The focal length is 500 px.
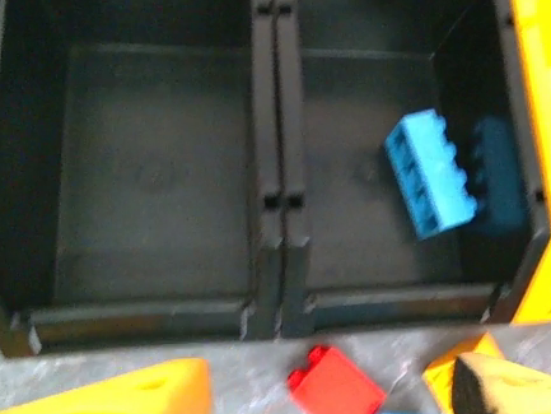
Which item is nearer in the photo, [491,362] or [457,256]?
[491,362]

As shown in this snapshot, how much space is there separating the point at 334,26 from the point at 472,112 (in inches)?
3.60

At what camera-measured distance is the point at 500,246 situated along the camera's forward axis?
0.793 feet

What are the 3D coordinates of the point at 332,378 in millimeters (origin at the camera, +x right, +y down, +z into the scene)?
(29, 86, 252)

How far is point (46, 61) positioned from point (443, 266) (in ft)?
0.782

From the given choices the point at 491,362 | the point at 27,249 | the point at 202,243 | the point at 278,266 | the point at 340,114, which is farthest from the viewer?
the point at 340,114

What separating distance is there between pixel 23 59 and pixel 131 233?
9.7 cm

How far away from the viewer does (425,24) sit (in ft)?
0.918

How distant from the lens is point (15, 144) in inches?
8.79

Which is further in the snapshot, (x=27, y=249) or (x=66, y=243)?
(x=66, y=243)

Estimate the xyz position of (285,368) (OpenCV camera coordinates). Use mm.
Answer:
(6, 85, 266)

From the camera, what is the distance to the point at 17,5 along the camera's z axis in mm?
224

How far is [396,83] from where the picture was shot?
1.003 feet

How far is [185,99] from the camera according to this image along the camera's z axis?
0.292 meters

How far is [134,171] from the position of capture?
0.280m

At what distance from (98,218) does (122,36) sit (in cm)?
10.3

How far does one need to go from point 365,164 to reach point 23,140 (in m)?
0.176

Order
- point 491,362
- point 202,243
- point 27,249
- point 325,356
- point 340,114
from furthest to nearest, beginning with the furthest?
point 340,114 > point 202,243 > point 325,356 > point 27,249 > point 491,362

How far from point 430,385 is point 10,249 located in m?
0.215

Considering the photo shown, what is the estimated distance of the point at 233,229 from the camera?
0.911ft

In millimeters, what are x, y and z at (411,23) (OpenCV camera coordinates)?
(78, -105, 279)

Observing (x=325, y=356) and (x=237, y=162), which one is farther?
(x=237, y=162)

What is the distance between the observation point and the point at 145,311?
0.224 metres
